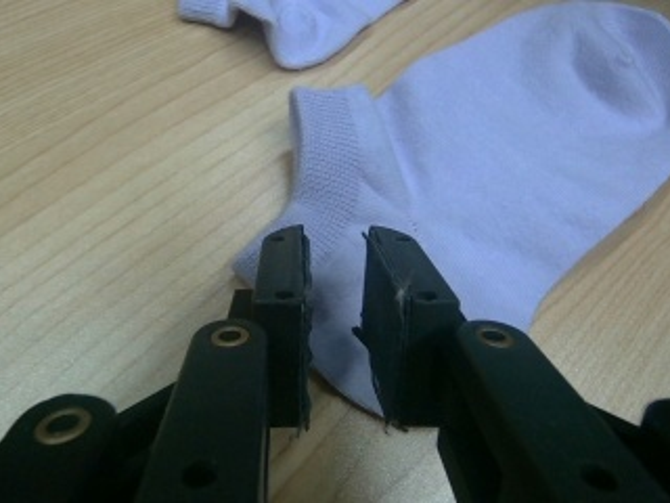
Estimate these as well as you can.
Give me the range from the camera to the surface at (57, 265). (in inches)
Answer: It's roughly 4.5 in from the lens.
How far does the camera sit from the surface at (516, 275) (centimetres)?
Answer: I'd estimate 13.5 cm.
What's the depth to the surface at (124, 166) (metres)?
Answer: 0.130 m, roughly.
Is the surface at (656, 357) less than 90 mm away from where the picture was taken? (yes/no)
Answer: No
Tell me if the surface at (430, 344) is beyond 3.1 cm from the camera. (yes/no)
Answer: Yes
